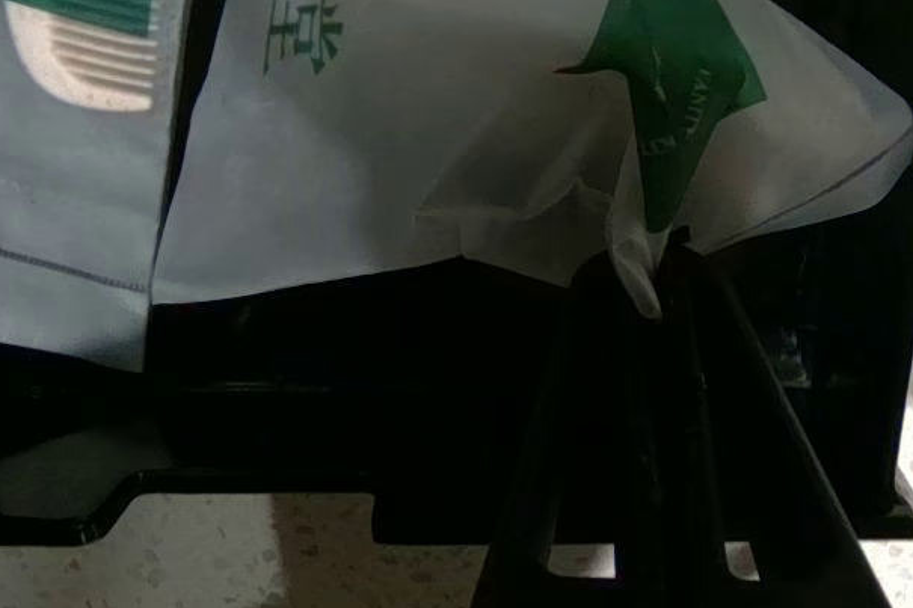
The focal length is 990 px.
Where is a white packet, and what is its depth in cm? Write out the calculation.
Pixel: (414, 136)
Opposite edges: (220, 23), (897, 176)
Span in pixels = √((897 - 220)² + (176 - 23)²) = 694 px
True span ≈ 10.2 cm
Distance from the camera = focal length · true span / span in pixels = 990 · 10.2 / 694 = 14.6 cm
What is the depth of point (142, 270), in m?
0.17
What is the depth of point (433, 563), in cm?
20.8
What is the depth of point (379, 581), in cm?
21.0
